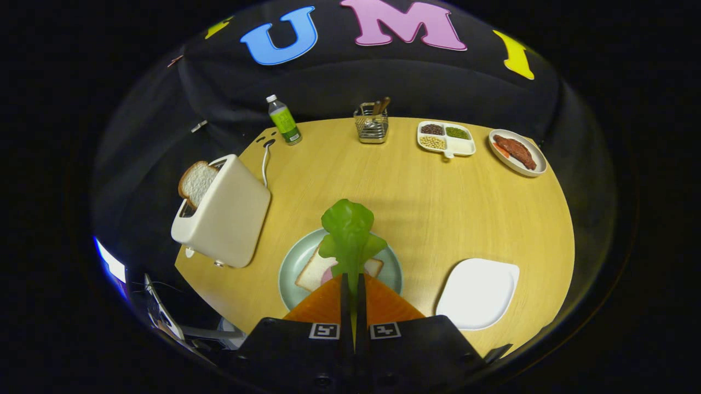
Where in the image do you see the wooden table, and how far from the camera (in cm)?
(438, 208), 32.0 cm

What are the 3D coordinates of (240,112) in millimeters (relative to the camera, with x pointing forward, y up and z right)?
(672, 550, -605)

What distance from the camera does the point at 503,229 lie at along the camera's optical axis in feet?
0.841

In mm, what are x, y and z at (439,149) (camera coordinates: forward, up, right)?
(398, 159, 210)

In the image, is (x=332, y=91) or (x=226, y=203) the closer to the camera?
(x=226, y=203)

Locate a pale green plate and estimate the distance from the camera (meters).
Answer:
[290,262], 0.275 meters

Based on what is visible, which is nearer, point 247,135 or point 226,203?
point 226,203

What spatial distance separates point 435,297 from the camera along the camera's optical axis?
223 millimetres

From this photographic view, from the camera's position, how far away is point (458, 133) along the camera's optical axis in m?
0.419

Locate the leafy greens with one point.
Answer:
[350,232]

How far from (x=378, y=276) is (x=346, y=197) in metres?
0.199

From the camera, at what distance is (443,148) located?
1.303ft

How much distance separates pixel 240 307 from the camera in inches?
10.12

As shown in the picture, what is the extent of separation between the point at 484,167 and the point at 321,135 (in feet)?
1.710

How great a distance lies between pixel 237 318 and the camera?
0.785 ft

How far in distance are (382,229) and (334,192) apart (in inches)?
5.81

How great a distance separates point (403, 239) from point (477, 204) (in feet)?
0.577

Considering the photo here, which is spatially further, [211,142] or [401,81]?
[211,142]

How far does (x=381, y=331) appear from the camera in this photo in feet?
0.200

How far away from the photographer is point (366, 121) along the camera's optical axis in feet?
1.380
